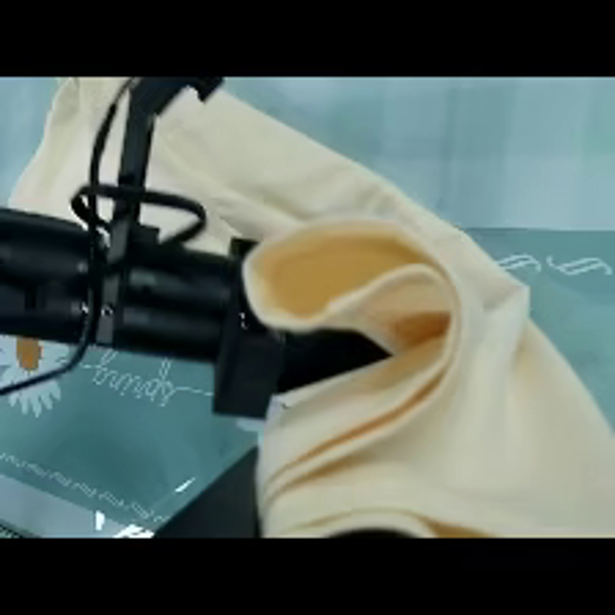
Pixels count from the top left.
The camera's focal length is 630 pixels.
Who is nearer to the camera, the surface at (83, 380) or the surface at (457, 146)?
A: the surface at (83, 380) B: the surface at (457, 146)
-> B
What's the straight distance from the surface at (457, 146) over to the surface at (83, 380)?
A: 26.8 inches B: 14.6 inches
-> B
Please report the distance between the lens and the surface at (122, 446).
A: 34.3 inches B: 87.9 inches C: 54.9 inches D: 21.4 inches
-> D
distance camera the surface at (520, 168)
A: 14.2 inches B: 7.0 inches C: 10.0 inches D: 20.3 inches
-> A
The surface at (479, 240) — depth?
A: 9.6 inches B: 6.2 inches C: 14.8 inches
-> C
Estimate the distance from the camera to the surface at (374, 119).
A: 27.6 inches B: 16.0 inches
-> B
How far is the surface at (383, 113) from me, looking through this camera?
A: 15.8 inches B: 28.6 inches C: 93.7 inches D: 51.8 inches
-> A
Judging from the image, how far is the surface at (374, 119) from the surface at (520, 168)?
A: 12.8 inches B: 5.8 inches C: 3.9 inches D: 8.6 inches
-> C
